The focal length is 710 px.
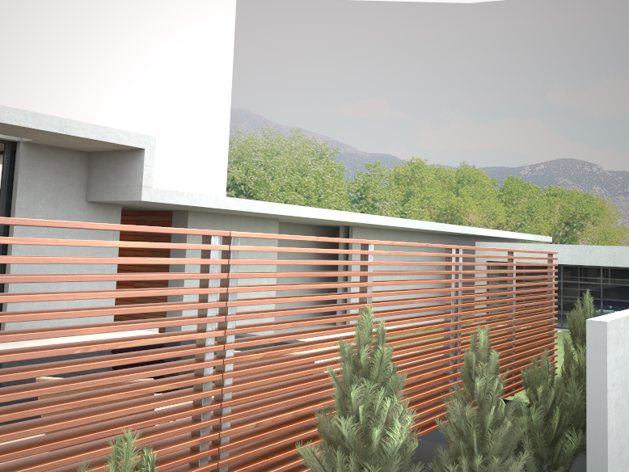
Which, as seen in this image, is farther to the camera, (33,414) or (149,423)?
(149,423)

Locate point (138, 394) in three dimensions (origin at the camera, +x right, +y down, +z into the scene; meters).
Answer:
(-0.92, 0.82, 3.84)

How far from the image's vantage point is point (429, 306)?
6.98 metres

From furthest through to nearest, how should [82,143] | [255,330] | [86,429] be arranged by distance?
[82,143] → [255,330] → [86,429]

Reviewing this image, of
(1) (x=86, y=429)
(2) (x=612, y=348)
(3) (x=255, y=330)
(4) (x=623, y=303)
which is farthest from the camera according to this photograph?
(4) (x=623, y=303)

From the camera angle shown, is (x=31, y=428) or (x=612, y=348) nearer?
(x=31, y=428)

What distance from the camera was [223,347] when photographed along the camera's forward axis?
4.39 m

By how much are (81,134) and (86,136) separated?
11 centimetres

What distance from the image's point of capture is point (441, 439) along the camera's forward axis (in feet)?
37.1

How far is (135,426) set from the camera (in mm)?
3829

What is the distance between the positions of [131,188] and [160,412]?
9035 mm

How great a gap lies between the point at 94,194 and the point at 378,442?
33.4 feet

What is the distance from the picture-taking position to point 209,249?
14.0 feet

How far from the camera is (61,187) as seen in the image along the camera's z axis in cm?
1284

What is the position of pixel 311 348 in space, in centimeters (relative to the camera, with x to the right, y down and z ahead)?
(-2, 80, 519)

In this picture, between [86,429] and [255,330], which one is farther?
[255,330]

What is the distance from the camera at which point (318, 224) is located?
70.0ft

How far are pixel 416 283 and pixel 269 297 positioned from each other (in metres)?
2.10

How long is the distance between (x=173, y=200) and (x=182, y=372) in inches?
178

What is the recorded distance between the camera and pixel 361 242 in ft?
18.9

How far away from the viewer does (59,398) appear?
357 cm

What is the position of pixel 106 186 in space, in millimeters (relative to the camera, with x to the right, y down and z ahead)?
(-3802, -909, 13003)

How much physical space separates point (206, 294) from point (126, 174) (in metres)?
8.94
